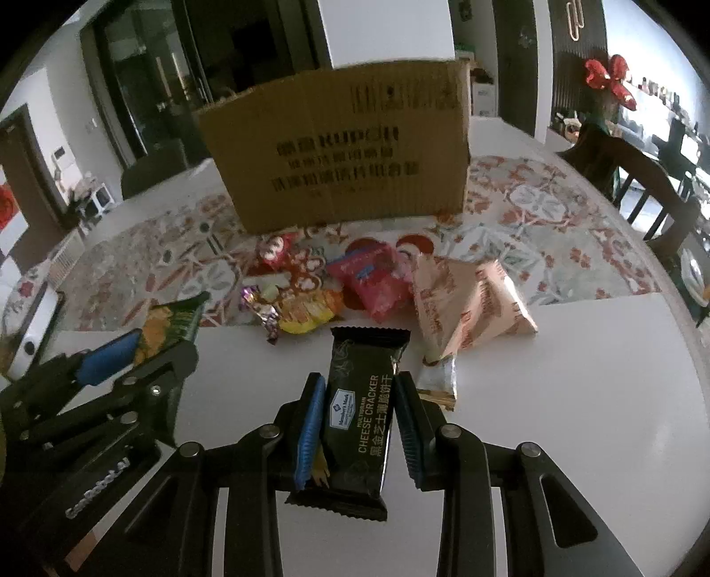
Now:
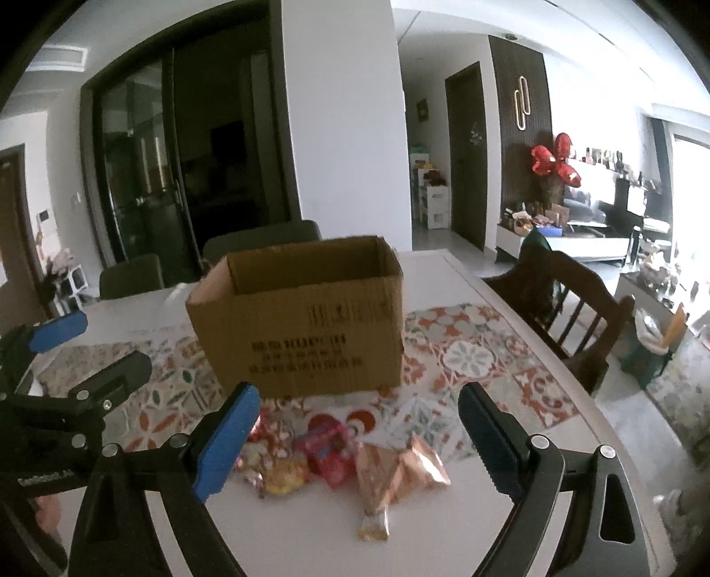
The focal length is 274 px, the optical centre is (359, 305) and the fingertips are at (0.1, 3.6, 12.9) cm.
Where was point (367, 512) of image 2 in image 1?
[427, 361]
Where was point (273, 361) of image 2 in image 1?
[304, 169]
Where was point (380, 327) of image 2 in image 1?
[442, 118]
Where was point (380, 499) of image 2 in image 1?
[448, 336]
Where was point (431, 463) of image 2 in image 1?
[515, 292]
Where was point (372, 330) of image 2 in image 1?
[433, 122]
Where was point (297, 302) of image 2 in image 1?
[338, 83]
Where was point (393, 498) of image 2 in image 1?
[466, 337]
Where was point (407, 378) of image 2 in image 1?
[470, 208]
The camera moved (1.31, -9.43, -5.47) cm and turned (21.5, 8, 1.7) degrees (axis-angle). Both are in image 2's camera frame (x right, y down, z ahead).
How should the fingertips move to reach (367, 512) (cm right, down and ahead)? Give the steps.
In image 1: (427, 361)
Lens distortion: too large to triangulate
Estimated depth: about 18.5 cm
Right of the camera: about 0.7 cm
Down from the camera: about 17.6 cm
Offset = (right, down, depth) - fingertips = (0.7, 17.6, 18.5) - (0.1, 3.6, 12.9) = (0.6, 14.0, 5.6) cm
Between the fingers? no
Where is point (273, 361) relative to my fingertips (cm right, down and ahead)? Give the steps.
In image 1: (304, 169)
Lens distortion: too large to triangulate
Estimated depth: about 29.0 cm
Right of the camera: about -9.5 cm
Down from the camera: about 6.2 cm
Offset = (right, down, depth) - fingertips = (-9.5, 6.2, 29.0) - (0.1, 3.6, 12.9) = (-9.6, 2.6, 16.1) cm
Between the fingers? no
